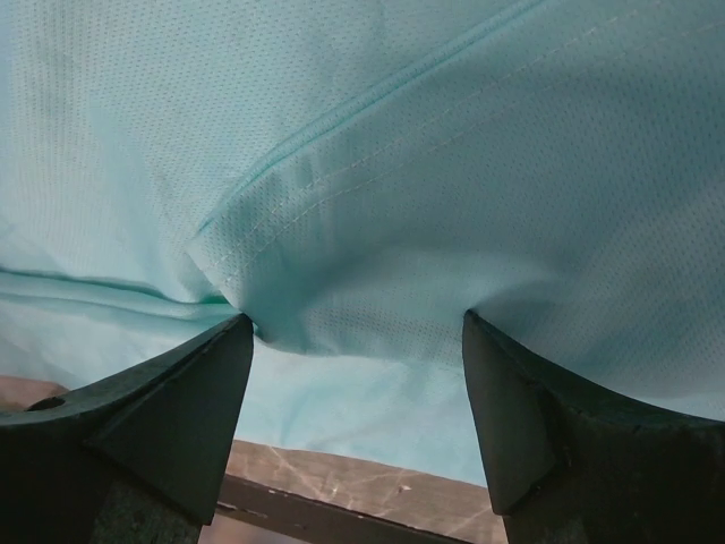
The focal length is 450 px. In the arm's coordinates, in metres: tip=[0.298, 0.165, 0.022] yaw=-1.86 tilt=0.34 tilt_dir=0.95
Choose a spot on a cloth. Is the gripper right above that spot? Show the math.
Cloth: pixel (348, 172)
Where the gripper would land: (360, 315)
Error right in the image ≈ -0.003 m
Error up in the image ≈ 0.053 m
Image right, in the arm's axes = (cos(yaw), sin(yaw)) = (cos(-1.86), sin(-1.86)) = (-0.285, -0.958)
Image up, in the arm's axes = (-sin(yaw), cos(yaw)) = (0.958, -0.285)
Move = error right × image right + error up × image up = -0.003 × (-0.285, -0.958) + 0.053 × (0.958, -0.285) = (0.052, -0.012) m
New position = tip + move = (0.298, 0.165) + (0.052, -0.012) = (0.350, 0.153) m
Distance to move = √(0.052² + (-0.012)²) = 0.053 m
Lined up (within 0.02 m)? 0.053 ≥ 0.02, so no
